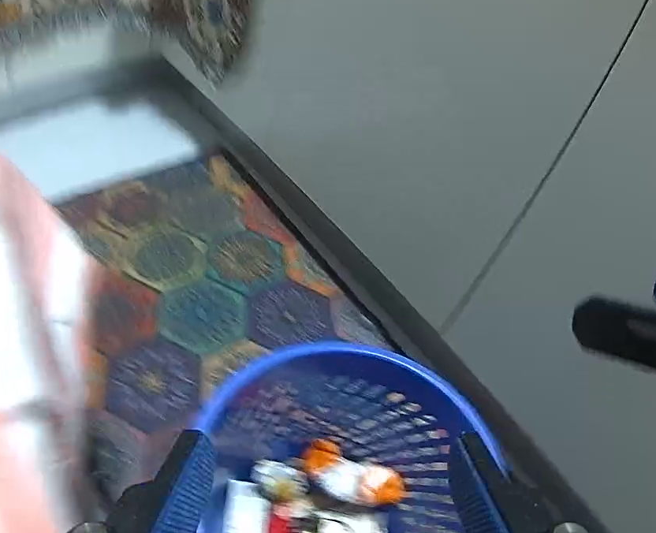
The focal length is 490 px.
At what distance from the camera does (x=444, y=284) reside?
58.8cm

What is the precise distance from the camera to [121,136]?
0.932 metres

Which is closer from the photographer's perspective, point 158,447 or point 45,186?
point 158,447

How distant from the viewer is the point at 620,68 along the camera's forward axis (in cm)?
32.6

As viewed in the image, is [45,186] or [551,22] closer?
[551,22]

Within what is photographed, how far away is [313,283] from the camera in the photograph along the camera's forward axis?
775 millimetres

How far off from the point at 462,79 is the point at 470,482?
451 mm

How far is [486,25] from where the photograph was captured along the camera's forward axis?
1.348ft

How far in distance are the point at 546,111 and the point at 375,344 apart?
1.405 ft

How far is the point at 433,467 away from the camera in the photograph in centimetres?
42.1

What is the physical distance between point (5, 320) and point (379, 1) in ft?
1.711

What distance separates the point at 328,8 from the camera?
56.6 cm

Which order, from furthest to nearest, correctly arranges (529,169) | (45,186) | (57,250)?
(45,186) → (529,169) → (57,250)

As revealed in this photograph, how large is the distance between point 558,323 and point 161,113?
3.017 feet

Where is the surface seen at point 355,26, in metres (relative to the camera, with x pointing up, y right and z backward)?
(0.296, 0.034, -0.544)

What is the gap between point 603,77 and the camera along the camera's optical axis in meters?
0.343

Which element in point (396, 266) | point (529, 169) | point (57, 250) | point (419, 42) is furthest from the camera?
point (396, 266)

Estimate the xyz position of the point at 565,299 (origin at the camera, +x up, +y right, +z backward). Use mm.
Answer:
(-30, 242, -451)

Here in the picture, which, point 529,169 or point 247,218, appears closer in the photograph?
point 529,169

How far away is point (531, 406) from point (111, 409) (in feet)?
1.718

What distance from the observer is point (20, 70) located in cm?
79.7

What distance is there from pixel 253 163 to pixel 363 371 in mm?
567

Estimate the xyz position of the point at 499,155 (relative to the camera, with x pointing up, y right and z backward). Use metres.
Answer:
(0.114, 0.172, -0.460)
